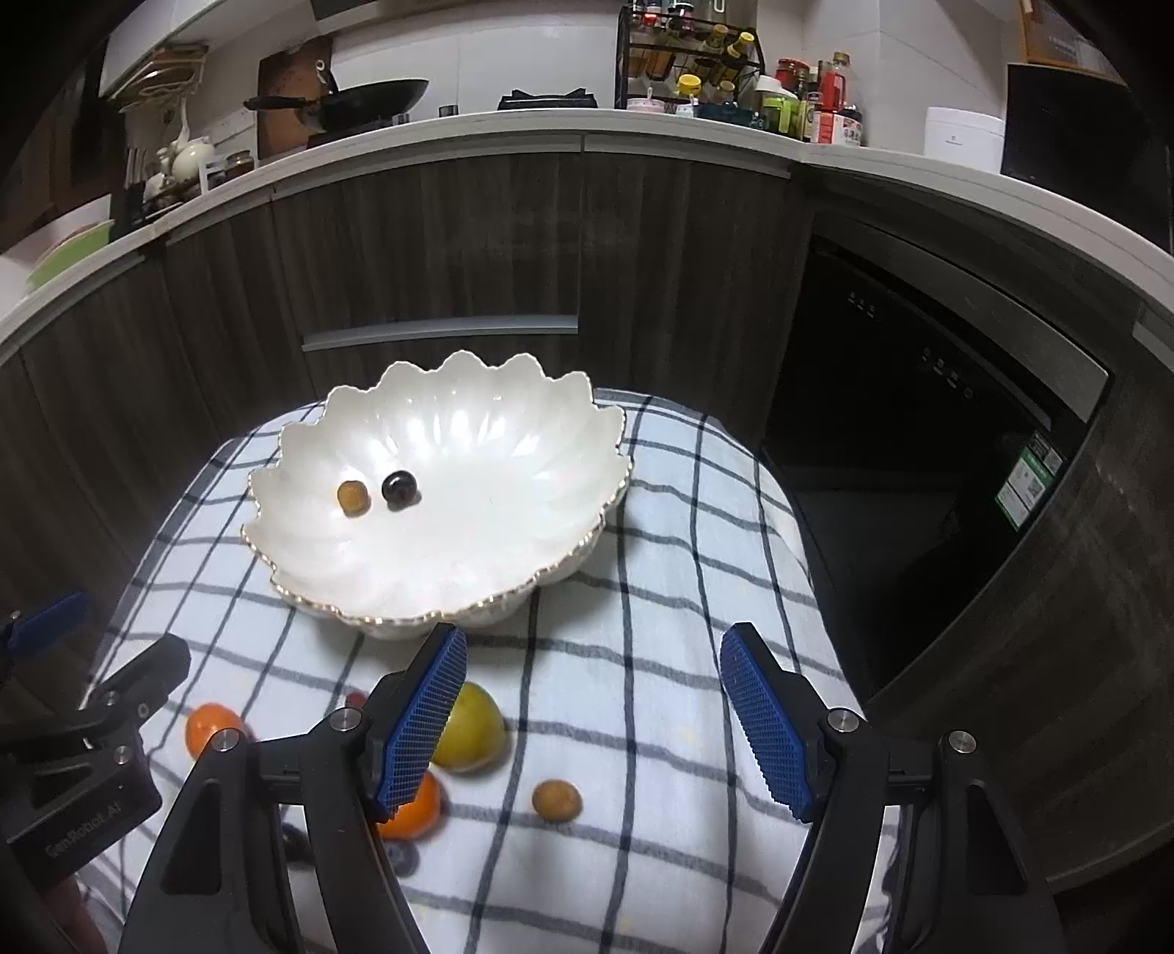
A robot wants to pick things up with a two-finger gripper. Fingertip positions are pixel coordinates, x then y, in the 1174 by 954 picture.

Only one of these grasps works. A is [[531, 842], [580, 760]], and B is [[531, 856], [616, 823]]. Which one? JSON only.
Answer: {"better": "A", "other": "misses"}

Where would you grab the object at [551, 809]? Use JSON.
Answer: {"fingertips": [[514, 815], [599, 787]]}

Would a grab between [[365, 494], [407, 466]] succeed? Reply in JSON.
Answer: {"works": false, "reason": "misses"}

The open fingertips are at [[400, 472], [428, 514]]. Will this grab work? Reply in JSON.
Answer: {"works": true}

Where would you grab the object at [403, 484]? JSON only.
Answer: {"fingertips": [[379, 512], [426, 484]]}

